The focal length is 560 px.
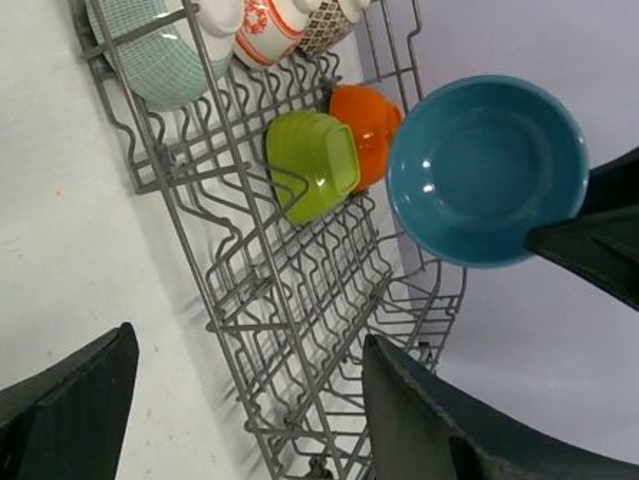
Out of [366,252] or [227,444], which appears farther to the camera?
[366,252]

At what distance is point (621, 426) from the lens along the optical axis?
0.81 m

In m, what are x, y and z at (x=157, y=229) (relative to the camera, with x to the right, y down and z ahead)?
(-0.110, -0.007, 0.373)

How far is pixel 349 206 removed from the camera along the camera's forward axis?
25.12 inches

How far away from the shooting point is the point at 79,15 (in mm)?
328

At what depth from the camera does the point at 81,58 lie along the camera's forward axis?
328 mm

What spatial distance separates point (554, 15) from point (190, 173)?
0.48m

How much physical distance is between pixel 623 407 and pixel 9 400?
872mm

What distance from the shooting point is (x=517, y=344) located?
32.32 inches

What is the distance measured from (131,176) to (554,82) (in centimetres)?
52.9

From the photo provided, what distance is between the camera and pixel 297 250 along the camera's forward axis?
52.8cm

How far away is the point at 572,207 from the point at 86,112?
29.1 centimetres

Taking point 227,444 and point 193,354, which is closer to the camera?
point 193,354

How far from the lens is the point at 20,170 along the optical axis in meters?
0.29

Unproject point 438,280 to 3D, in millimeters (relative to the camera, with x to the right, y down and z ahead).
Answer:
(153, 54, 741)

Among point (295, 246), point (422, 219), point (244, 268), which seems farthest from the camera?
point (295, 246)

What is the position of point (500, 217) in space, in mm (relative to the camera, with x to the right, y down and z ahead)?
(114, -14, 370)

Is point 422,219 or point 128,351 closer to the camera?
point 128,351

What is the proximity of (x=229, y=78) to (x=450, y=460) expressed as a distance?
1.404 ft

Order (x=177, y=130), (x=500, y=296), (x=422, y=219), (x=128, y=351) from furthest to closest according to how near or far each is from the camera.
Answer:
(x=500, y=296)
(x=177, y=130)
(x=422, y=219)
(x=128, y=351)

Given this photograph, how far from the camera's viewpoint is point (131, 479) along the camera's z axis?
0.33m

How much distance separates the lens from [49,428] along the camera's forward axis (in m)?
0.09

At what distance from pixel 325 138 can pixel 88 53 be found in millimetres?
225
